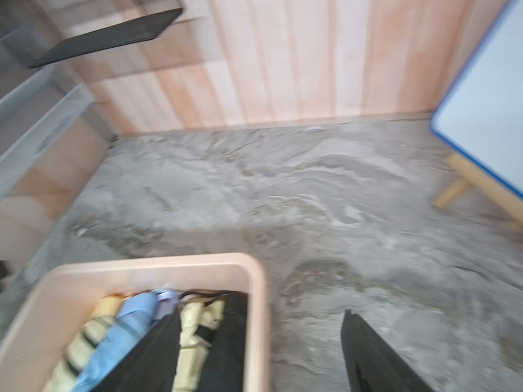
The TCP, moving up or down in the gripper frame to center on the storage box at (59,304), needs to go 7.1 inches down.
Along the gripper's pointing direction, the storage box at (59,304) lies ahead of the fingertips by 6.2 inches.
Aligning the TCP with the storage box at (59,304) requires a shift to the left.
